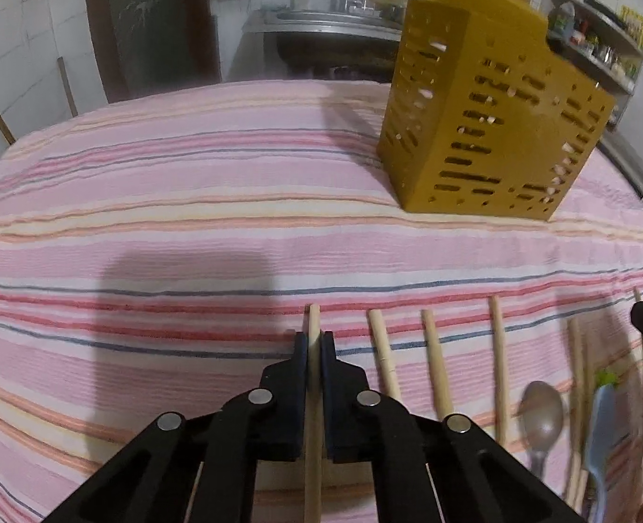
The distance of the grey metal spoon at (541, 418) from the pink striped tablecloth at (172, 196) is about 250 millimeters.
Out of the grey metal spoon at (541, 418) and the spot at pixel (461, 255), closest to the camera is the grey metal spoon at (541, 418).
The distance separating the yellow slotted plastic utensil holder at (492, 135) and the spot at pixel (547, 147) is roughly 52 millimeters.
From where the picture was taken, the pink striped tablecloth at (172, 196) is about 165 millimeters away.
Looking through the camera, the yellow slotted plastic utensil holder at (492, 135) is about 133 millimeters away.
